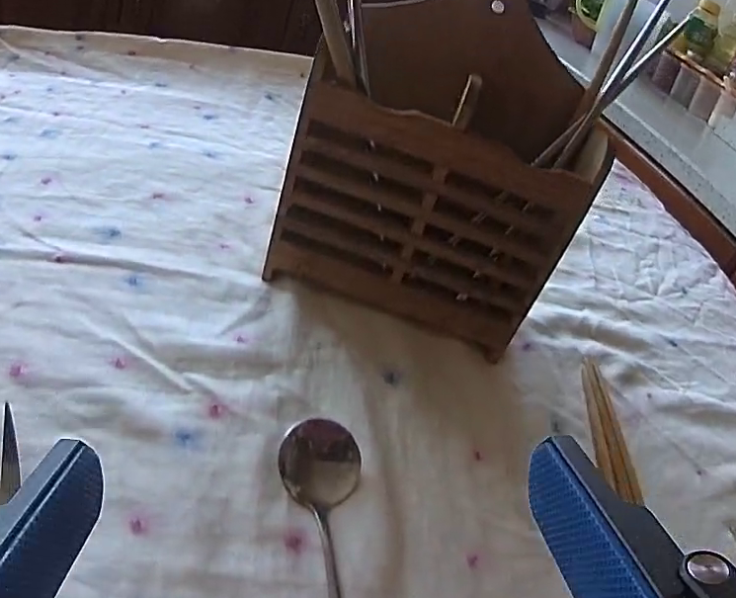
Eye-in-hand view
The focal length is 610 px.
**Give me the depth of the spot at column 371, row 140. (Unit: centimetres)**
27.8 centimetres

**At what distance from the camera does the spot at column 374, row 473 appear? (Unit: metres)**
0.251 metres

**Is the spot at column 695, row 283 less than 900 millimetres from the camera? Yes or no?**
Yes

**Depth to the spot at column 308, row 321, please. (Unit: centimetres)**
31.1 centimetres

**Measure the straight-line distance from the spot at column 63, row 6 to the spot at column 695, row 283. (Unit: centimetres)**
120.7 centimetres

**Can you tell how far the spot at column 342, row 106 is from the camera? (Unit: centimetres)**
26.8 centimetres

